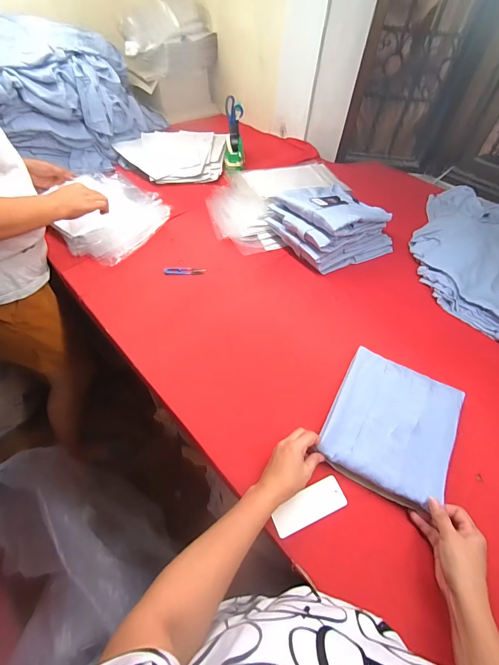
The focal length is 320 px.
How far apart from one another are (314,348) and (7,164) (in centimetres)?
80.2

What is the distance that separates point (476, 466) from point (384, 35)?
1553 mm

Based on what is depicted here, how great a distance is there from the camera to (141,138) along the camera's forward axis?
123.1cm

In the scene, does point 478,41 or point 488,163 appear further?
point 488,163

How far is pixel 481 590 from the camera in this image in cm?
37.4

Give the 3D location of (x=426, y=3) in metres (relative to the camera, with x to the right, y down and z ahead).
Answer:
(0.704, -1.312, 1.256)

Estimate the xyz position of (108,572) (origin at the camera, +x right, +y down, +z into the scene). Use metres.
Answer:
(-0.365, 0.623, 0.817)

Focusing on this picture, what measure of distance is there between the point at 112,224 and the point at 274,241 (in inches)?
18.12

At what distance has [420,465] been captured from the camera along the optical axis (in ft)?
1.634

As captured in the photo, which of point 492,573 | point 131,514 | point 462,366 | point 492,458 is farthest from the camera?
point 131,514

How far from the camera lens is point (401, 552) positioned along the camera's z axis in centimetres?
45.7

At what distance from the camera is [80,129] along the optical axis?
1079 mm

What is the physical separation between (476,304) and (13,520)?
51.76 inches

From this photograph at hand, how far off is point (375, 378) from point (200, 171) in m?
0.953

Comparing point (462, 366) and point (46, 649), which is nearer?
point (462, 366)

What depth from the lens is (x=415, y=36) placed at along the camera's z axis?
132.8 cm

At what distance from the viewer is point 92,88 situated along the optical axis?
103.8 centimetres

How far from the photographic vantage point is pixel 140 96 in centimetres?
139.6

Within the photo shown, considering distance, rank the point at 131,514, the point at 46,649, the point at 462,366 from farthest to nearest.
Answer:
the point at 131,514, the point at 46,649, the point at 462,366

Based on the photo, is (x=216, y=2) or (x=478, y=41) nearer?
(x=478, y=41)

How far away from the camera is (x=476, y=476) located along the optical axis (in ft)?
1.733

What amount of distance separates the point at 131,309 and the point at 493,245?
93.0 cm

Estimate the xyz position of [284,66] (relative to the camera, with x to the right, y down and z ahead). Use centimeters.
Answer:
(13.9, -104.9, 124.3)
